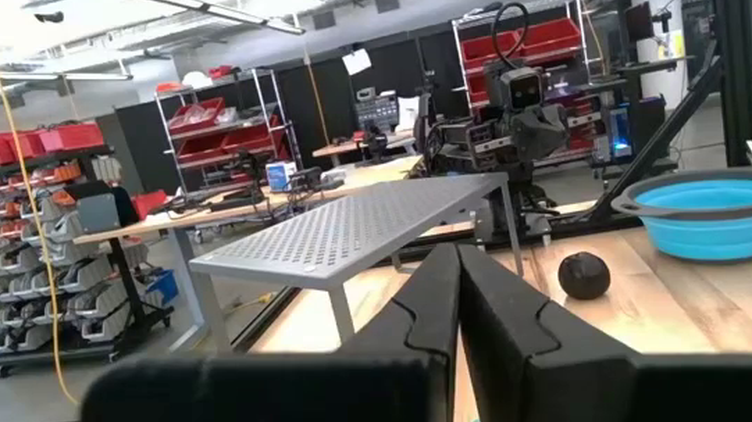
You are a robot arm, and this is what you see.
Question: The dark round fruit near x=585, y=278 less wide than 3.6 cm? (Y/N)
Answer: N

